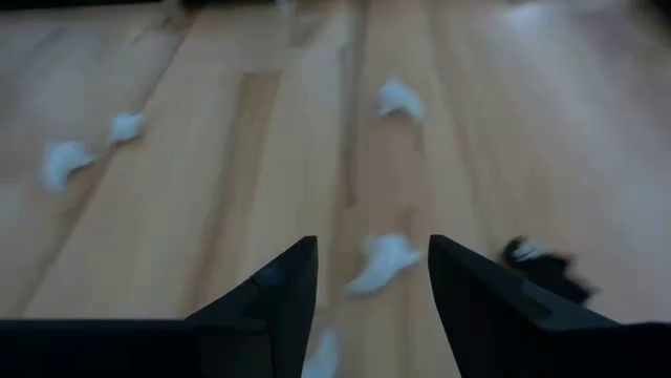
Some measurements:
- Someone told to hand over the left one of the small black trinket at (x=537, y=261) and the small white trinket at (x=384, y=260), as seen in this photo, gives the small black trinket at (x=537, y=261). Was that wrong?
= yes
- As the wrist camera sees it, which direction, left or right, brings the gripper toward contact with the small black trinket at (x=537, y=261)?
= right
